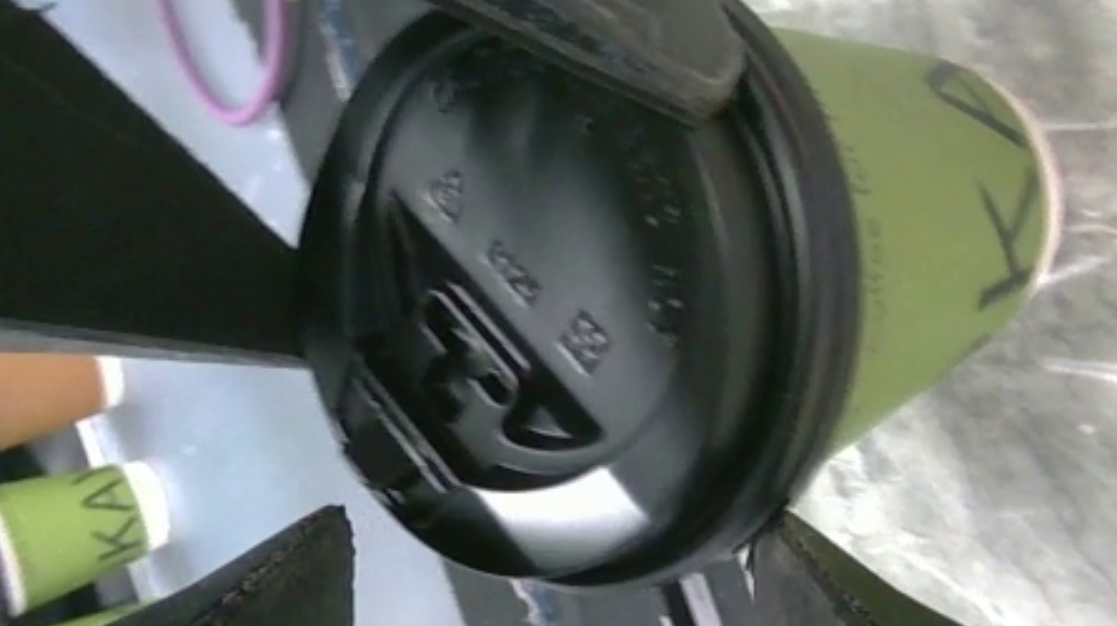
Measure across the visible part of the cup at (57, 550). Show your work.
Actual size: about 7.4 cm
Edge pixels: (41, 477), (66, 592)
Size in pixels = sqrt((66 - 41)^2 + (592 - 477)^2) = 118 px
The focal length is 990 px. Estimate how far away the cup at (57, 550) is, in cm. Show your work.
Depth = focal length * actual size / size in pixels = 990 * 7.4 / 118 = 62.1 cm
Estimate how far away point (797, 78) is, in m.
0.113
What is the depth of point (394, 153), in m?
0.137
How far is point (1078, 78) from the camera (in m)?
0.190
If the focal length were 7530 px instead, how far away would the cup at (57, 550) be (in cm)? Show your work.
Depth = focal length * actual size / size in pixels = 7530 * 7.4 / 118 = 472.2 cm
